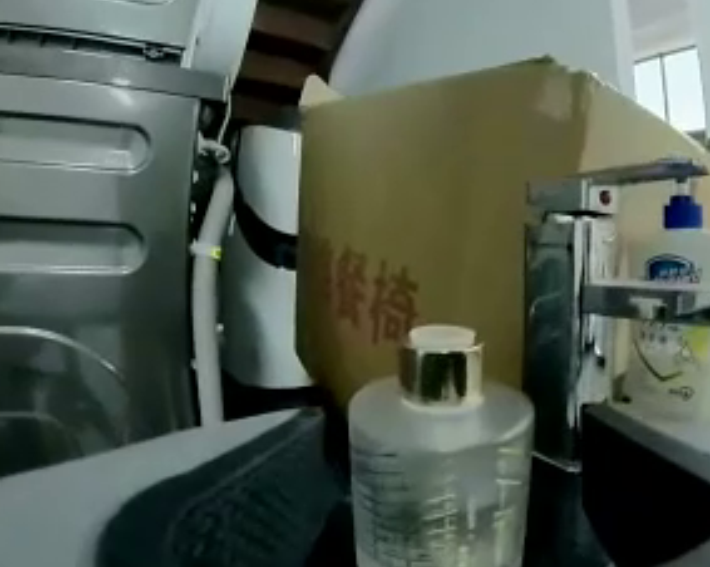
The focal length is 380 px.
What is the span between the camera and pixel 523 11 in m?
0.824

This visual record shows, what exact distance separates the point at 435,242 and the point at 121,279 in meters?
0.292

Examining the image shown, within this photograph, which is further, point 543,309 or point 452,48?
point 452,48

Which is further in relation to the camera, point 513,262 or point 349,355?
point 349,355

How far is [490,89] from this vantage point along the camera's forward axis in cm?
26.3

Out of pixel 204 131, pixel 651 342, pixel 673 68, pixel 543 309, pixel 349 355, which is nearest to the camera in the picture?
pixel 543 309

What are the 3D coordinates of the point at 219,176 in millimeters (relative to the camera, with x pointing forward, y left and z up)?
(455, 169, 126)

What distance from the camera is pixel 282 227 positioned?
1042mm

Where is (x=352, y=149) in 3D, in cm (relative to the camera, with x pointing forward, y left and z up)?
(43.5, 0.7, 15.8)

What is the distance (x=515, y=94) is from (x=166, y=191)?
0.327 m

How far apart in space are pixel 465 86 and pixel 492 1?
99.5cm

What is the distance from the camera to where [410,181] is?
34.8 centimetres

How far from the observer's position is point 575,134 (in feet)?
0.749

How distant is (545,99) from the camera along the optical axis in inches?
9.22

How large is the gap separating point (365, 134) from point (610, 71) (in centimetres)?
66.8

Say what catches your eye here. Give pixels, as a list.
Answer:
- glass bottle [442, 472]

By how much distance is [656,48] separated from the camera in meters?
4.360

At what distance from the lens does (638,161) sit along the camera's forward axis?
0.827ft
